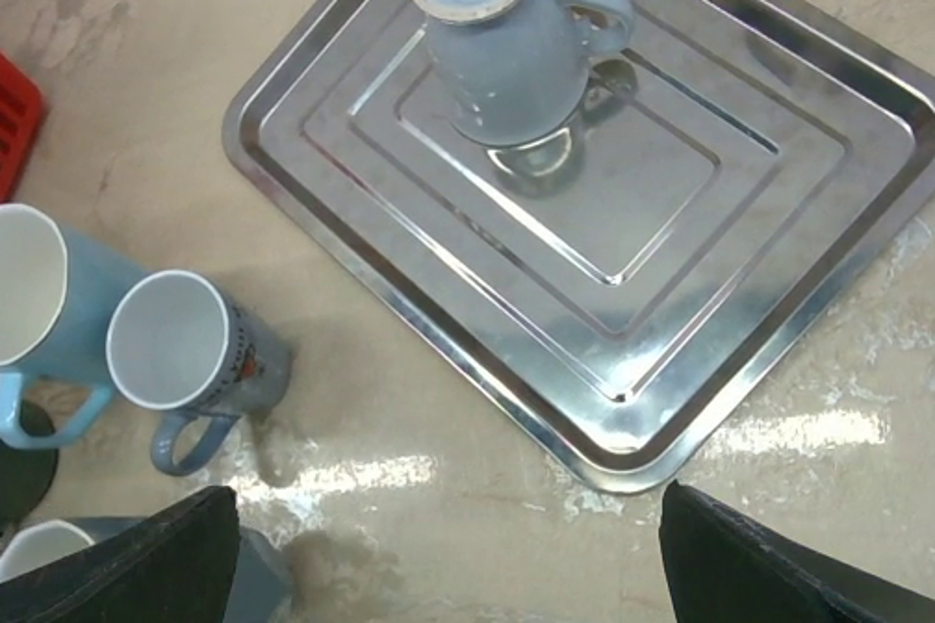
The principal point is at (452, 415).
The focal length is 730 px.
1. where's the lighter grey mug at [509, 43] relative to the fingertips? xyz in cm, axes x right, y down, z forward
2.8, -19.4, 19.3
